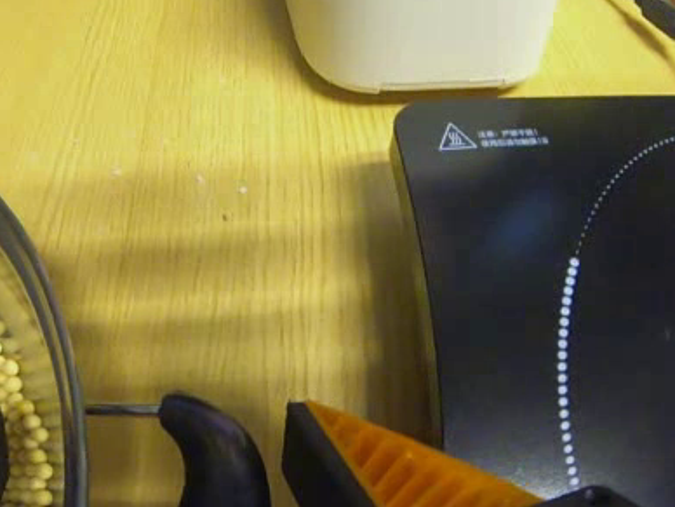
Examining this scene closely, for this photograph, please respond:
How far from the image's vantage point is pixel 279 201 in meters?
0.229

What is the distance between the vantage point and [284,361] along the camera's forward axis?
19.4cm

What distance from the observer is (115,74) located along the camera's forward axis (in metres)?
0.267

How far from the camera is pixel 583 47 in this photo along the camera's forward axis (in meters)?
0.290

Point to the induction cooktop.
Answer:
(658, 305)

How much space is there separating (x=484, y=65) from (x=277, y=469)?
205 millimetres

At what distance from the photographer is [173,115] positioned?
0.252m

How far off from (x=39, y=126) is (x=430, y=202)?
201mm

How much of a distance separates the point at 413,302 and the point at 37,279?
134 mm

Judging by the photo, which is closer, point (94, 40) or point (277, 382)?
point (277, 382)

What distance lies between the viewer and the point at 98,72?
268mm

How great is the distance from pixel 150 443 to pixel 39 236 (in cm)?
11.3

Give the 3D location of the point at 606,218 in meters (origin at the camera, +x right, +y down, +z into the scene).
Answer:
(0.093, -0.009, 0.174)

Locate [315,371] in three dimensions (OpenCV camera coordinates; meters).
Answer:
(-0.006, 0.047, 0.193)

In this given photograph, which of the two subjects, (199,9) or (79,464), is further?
(199,9)

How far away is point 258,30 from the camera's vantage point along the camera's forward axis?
288 mm

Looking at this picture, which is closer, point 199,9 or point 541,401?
point 541,401

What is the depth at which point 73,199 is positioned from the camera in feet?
0.734
